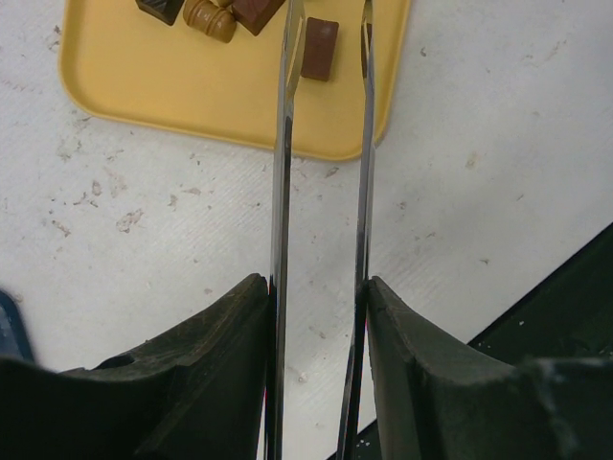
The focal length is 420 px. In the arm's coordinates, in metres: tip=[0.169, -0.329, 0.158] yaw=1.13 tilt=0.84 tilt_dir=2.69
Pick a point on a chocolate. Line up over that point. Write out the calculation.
Chocolate: pixel (322, 29)
Where the gripper would land: (322, 249)
Gap right in the picture ≈ -0.001 m
Gap up in the picture ≈ 0.142 m
Picture right, in the arm's axes = (cos(yaw), sin(yaw)) = (cos(1.13), sin(1.13)) = (0.427, 0.904)
Picture up, in the arm's axes = (-sin(yaw), cos(yaw)) = (-0.904, 0.427)
Move = gap right × picture right + gap up × picture up = -0.001 × (0.427, 0.904) + 0.142 × (-0.904, 0.427) = (-0.129, 0.060) m
New position = tip + move = (0.169, -0.329) + (-0.129, 0.060) = (0.040, -0.269) m
Length of the move = √((-0.129)² + 0.060²) = 0.142 m
Lined up already (within 0.02 m)? 0.142 ≥ 0.02, so no
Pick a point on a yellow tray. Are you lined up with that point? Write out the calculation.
Yellow tray: pixel (150, 74)
Where the gripper would land: (322, 249)
Gap right in the picture ≈ -0.118 m
Gap up in the picture ≈ 0.120 m
Picture right, in the arm's axes = (cos(yaw), sin(yaw)) = (cos(1.13), sin(1.13)) = (0.427, 0.904)
Picture up, in the arm's axes = (-sin(yaw), cos(yaw)) = (-0.904, 0.427)
Move = gap right × picture right + gap up × picture up = -0.118 × (0.427, 0.904) + 0.120 × (-0.904, 0.427) = (-0.159, -0.055) m
New position = tip + move = (0.169, -0.329) + (-0.159, -0.055) = (0.010, -0.384) m
Length of the move = √((-0.159)² + (-0.055)²) = 0.168 m
Lined up (within 0.02 m)? 0.168 ≥ 0.02, so no
